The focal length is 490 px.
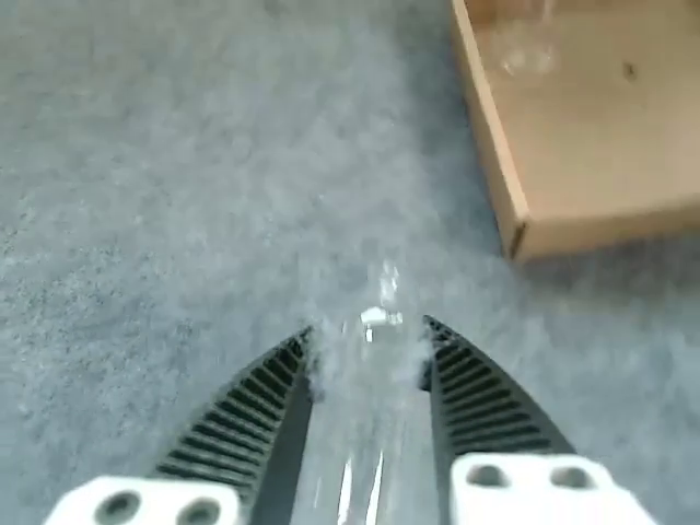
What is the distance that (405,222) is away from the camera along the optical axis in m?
0.240

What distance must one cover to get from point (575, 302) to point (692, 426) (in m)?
0.061

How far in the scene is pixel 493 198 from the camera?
228 millimetres

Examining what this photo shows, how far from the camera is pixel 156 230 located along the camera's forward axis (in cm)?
26.5

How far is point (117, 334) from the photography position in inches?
9.66

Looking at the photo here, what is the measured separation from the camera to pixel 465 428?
0.092m

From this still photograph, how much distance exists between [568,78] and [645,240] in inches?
3.69

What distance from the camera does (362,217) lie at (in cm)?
24.5

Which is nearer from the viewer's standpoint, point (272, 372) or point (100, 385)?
point (272, 372)

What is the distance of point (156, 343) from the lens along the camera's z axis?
239 mm

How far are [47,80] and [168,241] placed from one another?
0.166 m

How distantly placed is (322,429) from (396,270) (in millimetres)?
78

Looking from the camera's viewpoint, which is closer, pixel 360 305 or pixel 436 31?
pixel 360 305

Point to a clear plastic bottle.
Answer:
[368, 464]

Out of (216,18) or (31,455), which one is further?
(216,18)

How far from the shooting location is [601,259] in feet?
0.708

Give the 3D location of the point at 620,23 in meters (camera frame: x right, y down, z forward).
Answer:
(0.143, -0.125, 0.259)

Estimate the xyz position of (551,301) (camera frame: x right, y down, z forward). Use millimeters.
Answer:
(87, 17, 213)
